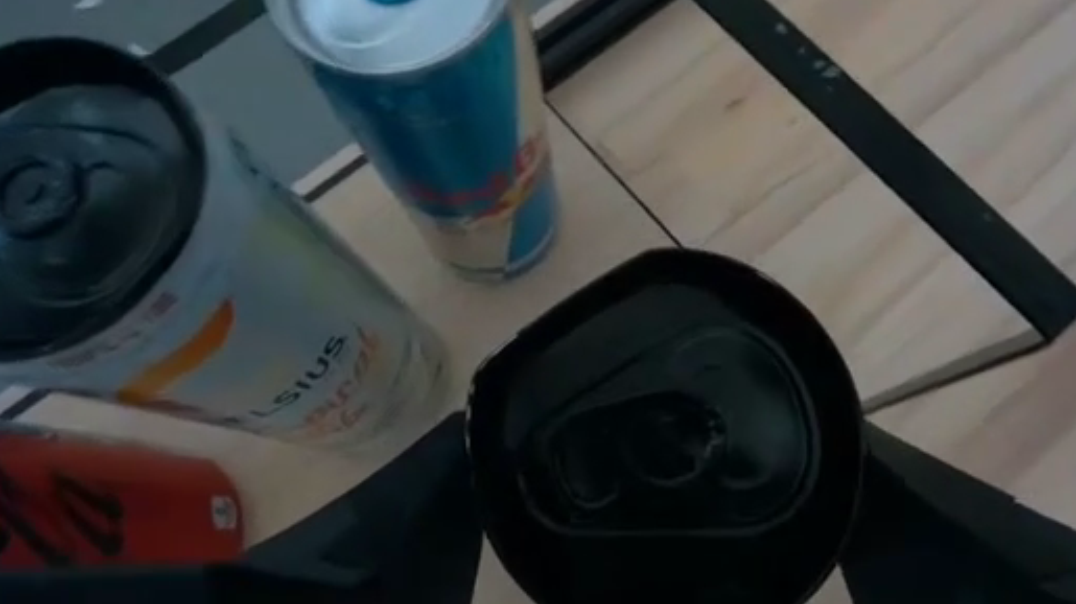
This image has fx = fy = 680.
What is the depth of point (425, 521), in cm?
6.9
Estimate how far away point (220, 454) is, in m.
0.246
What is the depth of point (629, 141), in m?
0.327
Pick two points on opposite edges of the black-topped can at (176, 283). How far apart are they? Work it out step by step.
True span ≈ 5.2 cm
Edges: (151, 405), (210, 121)
Span in the image = √((210 - 151)² + (405 - 121)²) = 290 px
